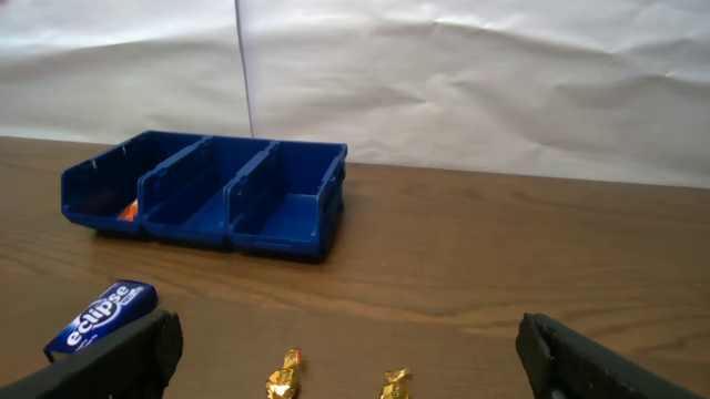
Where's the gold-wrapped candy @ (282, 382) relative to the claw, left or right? left
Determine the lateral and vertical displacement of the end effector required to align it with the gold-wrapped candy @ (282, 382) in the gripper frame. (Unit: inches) left: 2.1 inches; down: 6.5 inches
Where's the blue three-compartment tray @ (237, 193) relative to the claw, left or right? left
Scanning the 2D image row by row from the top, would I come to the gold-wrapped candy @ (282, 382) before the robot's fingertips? no
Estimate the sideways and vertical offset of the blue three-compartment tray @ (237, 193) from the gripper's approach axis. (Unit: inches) left: 4.9 inches; down: 3.8 inches
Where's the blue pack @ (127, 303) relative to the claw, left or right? left
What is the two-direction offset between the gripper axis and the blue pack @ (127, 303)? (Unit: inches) left: 7.5 inches; down: 5.6 inches
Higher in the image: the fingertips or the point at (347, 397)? the fingertips
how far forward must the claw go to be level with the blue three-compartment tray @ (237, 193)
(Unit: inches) about 10.3 inches
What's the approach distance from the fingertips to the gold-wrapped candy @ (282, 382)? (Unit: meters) about 0.094 meters
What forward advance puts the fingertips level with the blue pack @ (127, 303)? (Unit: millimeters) about 147 millimeters
